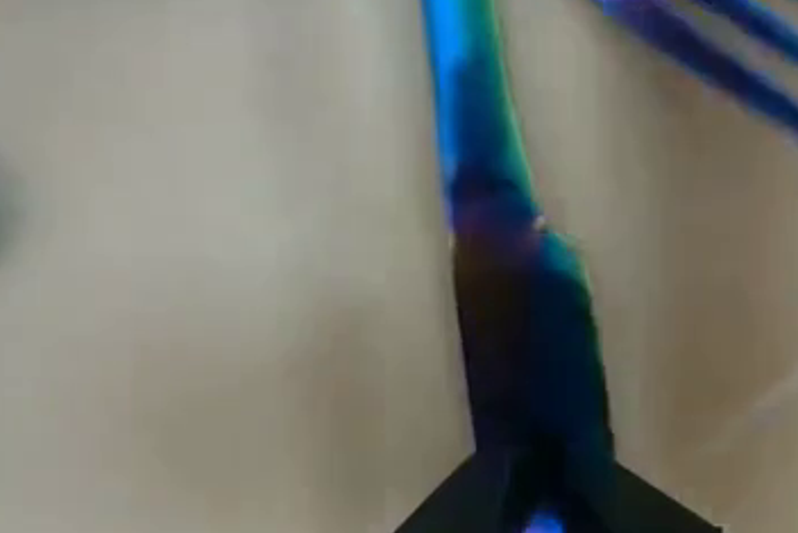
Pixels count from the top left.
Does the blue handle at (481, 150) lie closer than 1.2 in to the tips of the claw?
No
